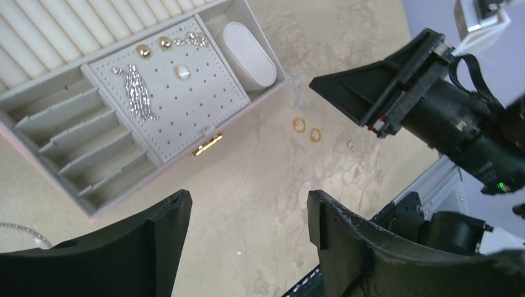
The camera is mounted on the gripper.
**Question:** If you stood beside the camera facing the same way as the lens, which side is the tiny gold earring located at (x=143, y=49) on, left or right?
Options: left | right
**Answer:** left

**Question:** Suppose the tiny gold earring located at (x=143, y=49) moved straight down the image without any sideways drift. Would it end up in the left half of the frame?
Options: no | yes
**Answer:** yes

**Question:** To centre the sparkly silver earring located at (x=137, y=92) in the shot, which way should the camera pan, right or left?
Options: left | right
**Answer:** left

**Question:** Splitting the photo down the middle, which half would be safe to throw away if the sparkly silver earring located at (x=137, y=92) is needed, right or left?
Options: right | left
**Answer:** right

